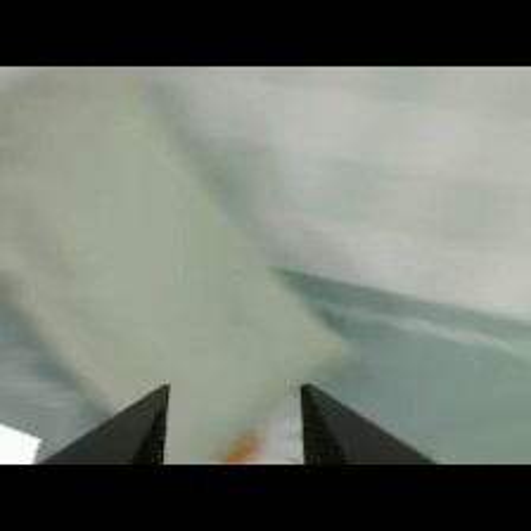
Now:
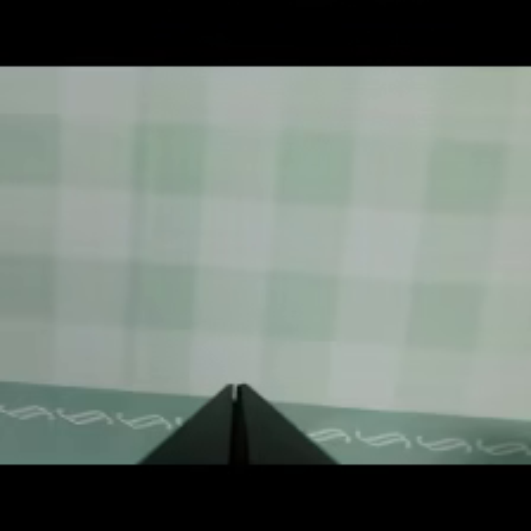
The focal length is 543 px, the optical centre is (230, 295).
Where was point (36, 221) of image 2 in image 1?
[359, 109]
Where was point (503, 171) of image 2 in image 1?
out of view
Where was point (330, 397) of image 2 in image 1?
out of view
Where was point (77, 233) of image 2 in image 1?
[395, 123]
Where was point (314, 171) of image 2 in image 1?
out of view
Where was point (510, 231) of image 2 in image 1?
out of view
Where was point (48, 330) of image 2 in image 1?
[346, 215]
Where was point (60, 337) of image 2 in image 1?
[355, 223]
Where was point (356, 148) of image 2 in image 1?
out of view
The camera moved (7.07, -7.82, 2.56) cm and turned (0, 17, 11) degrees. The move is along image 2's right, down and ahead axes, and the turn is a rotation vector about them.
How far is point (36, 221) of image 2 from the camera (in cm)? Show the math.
Match in image 1: (359, 109)
Lens distortion: small
Corrected for the turn = (359, 109) rotated by (0, -17, -11) degrees = (159, 106)
Shift in x = 159 - 36 = 123 px
Pixels from centre = 159 - 230 = -71 px
Depth = (focal length × move right - pixels from centre × move ahead) / shift = (543 × 7.07 - (-71) × 2.56) / 123 = (3839.01 - (-181.76)) / 123 = 4020.77 / 123 = 32.7 cm
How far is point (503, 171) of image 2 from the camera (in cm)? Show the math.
Match in image 1: out of view, so can't triangulate
Depth by eye ≈ 30.9 cm
